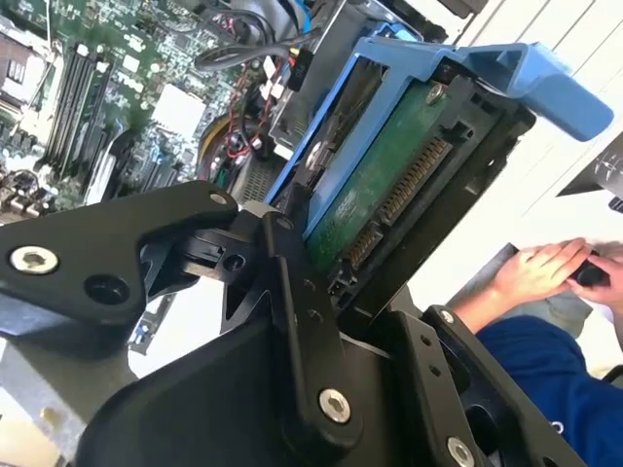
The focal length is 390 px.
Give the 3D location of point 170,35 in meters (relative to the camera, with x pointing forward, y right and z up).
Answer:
(0.373, -0.136, 0.192)

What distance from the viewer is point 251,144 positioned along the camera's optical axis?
0.359 metres

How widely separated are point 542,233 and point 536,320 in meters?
0.278

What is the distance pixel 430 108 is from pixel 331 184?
4.2 centimetres

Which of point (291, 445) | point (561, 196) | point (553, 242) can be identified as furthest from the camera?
point (553, 242)

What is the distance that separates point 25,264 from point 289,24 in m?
0.374

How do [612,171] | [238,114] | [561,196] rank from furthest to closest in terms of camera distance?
[561,196] > [612,171] > [238,114]

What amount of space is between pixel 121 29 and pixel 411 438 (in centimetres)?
43.0

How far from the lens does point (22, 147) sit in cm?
42.5

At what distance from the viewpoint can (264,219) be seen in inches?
4.52

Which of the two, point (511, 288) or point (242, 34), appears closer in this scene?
point (242, 34)

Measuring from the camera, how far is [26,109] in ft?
1.330

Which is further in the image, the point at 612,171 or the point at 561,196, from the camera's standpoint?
the point at 561,196

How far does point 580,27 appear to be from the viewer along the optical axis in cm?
38.8

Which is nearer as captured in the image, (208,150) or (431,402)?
(431,402)

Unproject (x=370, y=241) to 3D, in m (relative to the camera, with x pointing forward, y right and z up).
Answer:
(0.102, 0.016, -0.003)

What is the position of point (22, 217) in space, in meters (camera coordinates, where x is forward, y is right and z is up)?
(0.458, -0.345, 0.017)

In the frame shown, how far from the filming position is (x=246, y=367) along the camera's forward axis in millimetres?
72

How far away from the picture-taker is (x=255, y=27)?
0.375 m

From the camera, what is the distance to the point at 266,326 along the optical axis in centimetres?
8.4

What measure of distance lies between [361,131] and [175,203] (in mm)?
60

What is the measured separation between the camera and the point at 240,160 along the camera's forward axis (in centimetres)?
39.0

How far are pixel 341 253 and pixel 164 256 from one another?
46 mm
